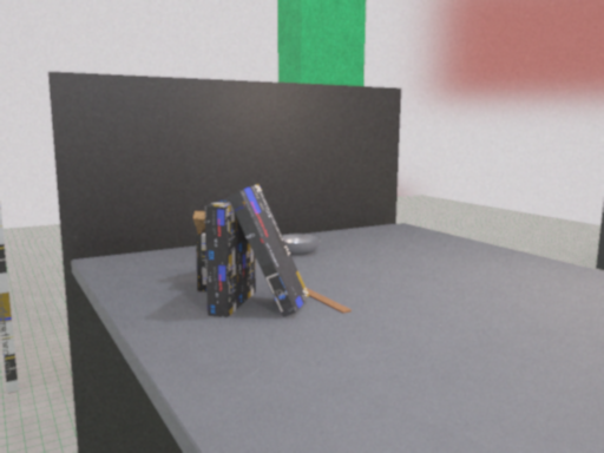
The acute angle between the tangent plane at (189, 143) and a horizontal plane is 90 degrees.
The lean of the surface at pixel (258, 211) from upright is 25 degrees.
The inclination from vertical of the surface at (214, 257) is 0 degrees.
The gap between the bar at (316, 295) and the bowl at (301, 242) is 0.206 metres.
